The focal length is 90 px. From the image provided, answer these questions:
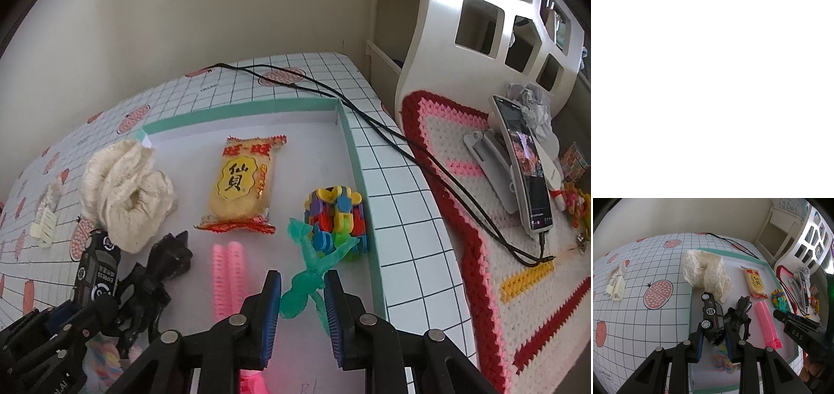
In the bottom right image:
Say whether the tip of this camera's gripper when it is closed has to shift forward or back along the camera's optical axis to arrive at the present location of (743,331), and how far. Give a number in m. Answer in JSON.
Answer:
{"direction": "forward", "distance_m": 0.025}

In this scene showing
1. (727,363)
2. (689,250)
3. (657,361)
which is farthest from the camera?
(689,250)

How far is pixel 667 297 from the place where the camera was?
0.16 metres

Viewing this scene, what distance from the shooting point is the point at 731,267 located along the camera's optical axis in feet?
0.76

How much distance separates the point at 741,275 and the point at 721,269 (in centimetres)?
10.4

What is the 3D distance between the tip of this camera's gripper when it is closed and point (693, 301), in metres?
0.06

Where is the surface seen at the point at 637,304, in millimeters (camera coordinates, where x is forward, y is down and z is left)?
(140, 5, 150)

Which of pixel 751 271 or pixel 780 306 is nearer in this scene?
pixel 780 306

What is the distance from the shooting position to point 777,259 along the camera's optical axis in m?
0.33

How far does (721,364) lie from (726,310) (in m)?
0.10

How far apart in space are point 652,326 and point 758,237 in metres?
0.65

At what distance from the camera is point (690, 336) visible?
0.09m

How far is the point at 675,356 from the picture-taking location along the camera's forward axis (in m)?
0.06

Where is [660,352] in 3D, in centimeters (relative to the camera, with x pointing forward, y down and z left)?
(6.0, 4.3, 4.4)

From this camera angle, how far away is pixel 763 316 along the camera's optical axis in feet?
0.51

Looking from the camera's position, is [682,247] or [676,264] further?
[682,247]

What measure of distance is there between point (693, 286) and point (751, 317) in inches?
4.86

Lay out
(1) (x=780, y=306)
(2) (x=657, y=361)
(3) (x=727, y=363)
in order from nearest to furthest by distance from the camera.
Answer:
(2) (x=657, y=361), (3) (x=727, y=363), (1) (x=780, y=306)

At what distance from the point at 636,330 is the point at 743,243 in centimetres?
49.8

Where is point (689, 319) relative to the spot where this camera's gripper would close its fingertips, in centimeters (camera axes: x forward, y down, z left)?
(0.7, -0.7, 3.6)

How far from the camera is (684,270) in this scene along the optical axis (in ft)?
0.43

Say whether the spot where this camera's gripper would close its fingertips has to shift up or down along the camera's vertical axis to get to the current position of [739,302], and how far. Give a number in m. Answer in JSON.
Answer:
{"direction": "up", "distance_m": 0.033}

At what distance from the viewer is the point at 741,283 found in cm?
20.9

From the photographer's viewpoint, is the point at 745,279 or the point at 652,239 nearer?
the point at 745,279

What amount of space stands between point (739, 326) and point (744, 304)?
39 millimetres

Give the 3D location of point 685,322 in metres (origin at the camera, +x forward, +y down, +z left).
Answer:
(0.147, 0.035, 0.046)

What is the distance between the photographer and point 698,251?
0.533 ft
